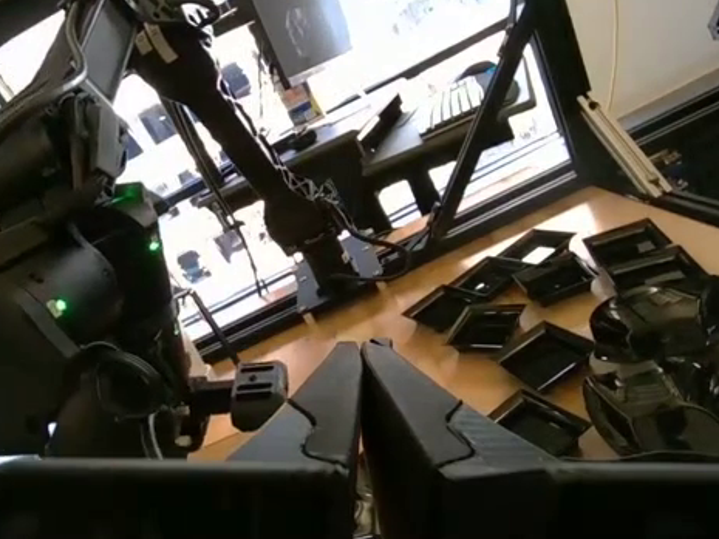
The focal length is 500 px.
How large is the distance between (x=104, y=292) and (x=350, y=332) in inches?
14.84

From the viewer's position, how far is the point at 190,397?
0.32 meters

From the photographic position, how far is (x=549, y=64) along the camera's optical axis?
610 mm

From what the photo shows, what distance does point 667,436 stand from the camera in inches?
11.09

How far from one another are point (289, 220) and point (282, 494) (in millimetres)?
596

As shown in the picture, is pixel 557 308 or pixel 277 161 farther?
pixel 277 161

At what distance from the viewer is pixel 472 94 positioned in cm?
111.9

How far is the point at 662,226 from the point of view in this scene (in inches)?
20.28

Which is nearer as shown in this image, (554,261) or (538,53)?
(554,261)

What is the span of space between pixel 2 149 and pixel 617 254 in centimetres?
49.6

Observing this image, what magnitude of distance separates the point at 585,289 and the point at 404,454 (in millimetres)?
444

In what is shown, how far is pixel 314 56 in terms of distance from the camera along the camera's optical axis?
1.19 metres

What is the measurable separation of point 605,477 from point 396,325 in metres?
0.53

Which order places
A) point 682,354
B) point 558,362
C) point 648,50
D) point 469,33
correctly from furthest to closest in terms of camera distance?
point 469,33 → point 648,50 → point 558,362 → point 682,354

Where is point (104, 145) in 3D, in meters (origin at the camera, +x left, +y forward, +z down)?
(0.149, 0.279, -0.072)

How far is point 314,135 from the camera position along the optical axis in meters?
1.18

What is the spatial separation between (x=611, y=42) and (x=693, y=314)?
250.8 centimetres

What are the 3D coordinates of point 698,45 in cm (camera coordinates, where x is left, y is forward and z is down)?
(-155.1, 243.4, -103.2)

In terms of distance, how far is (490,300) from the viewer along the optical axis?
517mm

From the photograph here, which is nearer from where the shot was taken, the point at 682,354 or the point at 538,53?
the point at 682,354

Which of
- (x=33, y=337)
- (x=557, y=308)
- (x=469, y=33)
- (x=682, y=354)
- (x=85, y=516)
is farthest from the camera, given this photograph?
(x=469, y=33)

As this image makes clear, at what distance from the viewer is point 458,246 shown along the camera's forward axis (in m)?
0.68

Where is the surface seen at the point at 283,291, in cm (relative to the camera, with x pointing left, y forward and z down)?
(11.8, 76.3, 3.3)
